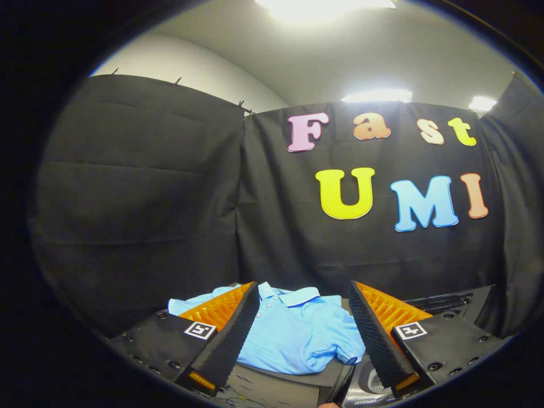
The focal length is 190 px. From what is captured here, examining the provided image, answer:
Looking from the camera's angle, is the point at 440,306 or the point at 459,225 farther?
the point at 459,225

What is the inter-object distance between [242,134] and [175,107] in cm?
51.5

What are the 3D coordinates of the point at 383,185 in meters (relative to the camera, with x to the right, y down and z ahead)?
(0.561, -0.119, 0.821)

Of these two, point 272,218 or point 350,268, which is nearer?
point 350,268

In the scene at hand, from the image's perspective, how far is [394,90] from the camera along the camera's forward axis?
64.15 inches

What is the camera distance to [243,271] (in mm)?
981

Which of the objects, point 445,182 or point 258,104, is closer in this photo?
point 445,182

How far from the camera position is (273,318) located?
0.936ft

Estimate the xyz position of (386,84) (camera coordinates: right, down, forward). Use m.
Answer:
(1.338, -1.837, 1.567)

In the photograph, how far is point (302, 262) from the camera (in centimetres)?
92.3

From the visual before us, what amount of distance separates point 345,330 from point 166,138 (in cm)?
100.1

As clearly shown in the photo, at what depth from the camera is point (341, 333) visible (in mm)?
220

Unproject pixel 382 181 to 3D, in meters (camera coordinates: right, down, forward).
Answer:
(0.558, -0.140, 0.827)

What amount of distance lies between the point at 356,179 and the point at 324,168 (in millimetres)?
187

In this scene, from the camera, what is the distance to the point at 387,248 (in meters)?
0.74

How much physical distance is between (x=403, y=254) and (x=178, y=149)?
1234mm

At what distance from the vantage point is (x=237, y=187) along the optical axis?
3.428ft

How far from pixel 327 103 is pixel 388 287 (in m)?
1.34

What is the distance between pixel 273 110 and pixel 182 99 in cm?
64.9

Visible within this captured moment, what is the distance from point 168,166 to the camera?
73.7cm

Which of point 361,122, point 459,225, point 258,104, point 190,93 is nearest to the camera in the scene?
point 459,225

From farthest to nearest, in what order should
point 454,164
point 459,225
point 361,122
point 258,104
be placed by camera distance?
point 258,104, point 361,122, point 454,164, point 459,225

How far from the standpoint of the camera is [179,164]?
78.9 cm
